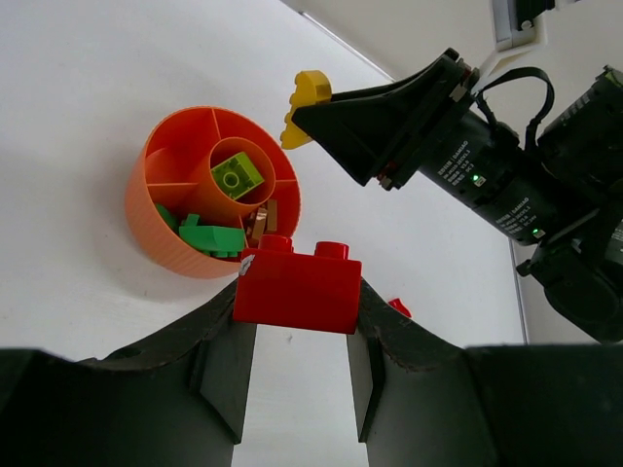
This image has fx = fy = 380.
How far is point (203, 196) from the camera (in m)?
0.307
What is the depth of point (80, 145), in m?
0.355
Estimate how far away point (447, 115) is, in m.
0.244
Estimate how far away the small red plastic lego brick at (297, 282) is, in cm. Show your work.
True size ≈ 3.4 cm
Opposite edges: (239, 276), (359, 290)
Apparent size = √((359 − 239)² + (290 − 276)²) = 121 px
Depth = focal length × true size / apparent size = 380 × 3.4 / 121 = 10.7 cm
